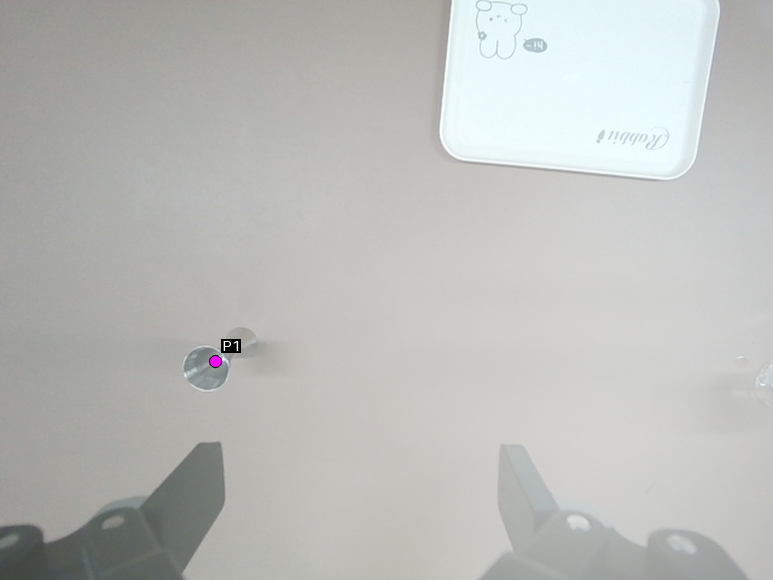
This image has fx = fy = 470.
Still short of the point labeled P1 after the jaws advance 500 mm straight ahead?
nope
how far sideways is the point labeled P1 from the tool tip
173 mm to the left
